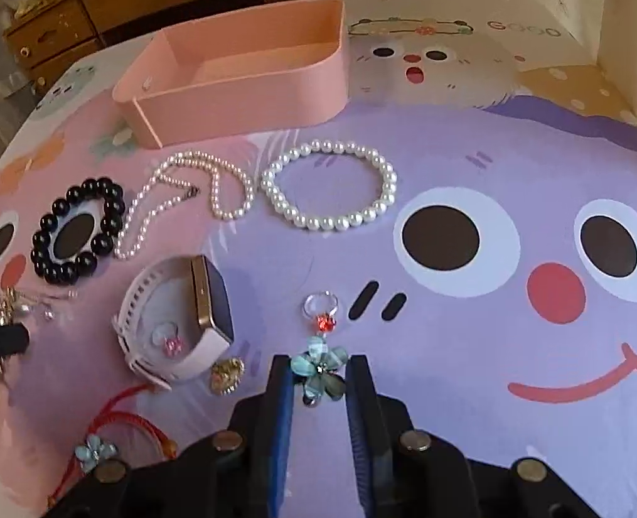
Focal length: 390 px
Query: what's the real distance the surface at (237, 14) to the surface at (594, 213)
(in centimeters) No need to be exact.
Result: 32
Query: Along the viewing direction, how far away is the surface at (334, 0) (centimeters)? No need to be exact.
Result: 27
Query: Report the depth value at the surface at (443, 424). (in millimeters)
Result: 141
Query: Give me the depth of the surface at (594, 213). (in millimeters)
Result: 178
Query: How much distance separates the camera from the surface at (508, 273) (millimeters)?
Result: 170
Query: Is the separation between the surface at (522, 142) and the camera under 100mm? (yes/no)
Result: no
